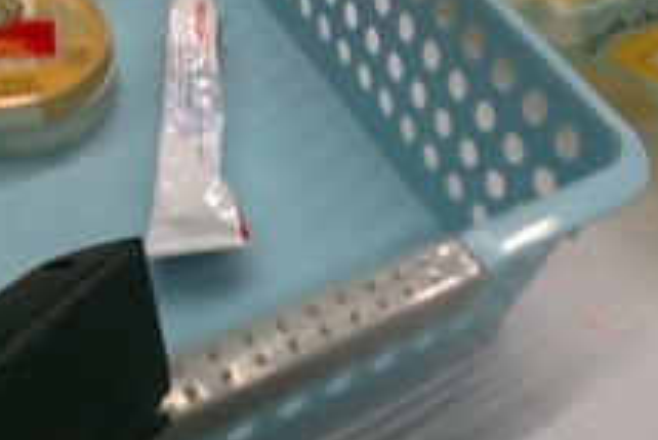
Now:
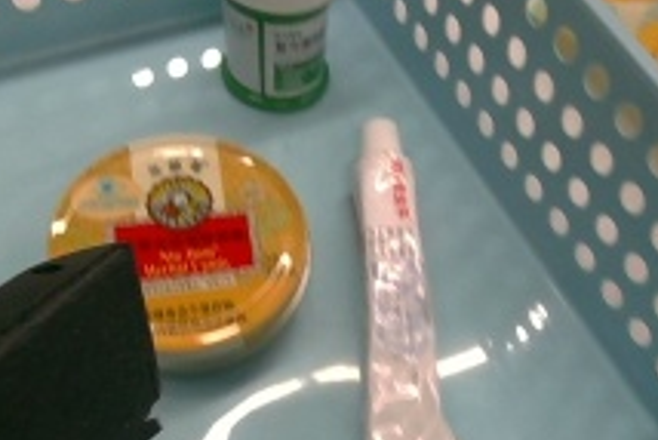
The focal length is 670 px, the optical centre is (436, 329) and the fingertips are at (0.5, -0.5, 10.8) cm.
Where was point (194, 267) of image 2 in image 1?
out of view
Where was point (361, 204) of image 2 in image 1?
[167, 31]
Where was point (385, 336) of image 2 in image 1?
[178, 121]
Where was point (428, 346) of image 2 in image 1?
[216, 128]
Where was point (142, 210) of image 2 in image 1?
out of view
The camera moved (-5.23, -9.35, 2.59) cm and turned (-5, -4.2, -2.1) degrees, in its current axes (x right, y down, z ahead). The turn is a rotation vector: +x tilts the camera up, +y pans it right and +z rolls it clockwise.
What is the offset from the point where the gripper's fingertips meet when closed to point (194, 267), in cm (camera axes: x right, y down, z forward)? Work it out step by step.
Same point in image 1: out of view, so can't triangulate
Estimated depth ≈ 18.5 cm
Right of the camera = (x - centre x) · depth / focal length = (194 - 436) · 18.5 / 670 = -6.7 cm
Down from the camera = (y - centre y) · depth / focal length = (267 - 329) · 18.5 / 670 = -1.7 cm
From the fingertips = (right, down, depth) - fingertips = (-6.7, -1.7, 18.5) - (0.5, -0.5, 10.8) = (-7.2, -1.2, 7.7) cm
Between the fingers? no
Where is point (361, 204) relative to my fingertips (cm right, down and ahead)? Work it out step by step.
Same point in image 1: (167, 31)
Lens distortion: small
Without the rotation = (167, 31) rotated by (5, 4.2, 2.1) degrees = (224, -42)
Parallax in y = -42 - 204 = -246 px
Pixels from centre = -42 - 329 = -371 px
Depth = (focal length · move down - pixels from centre · move ahead) / parallax = (670 · (-9.35) - (-371) · 2.59) / (-246) = (-6264.5 - (-960.89)) / (-246) = -5303.61 / (-246) = 21.6 cm
Right of the camera = (x - centre x) · depth / focal length = (361 - 436) · 21.6 / 670 = -2.4 cm
Down from the camera = (y - centre y) · depth / focal length = (204 - 329) · 21.6 / 670 = -4.0 cm
From the fingertips = (right, down, depth) - fingertips = (-2.4, -4.0, 21.6) - (0.5, -0.5, 10.8) = (-2.9, -3.5, 10.8) cm
Between the fingers? no
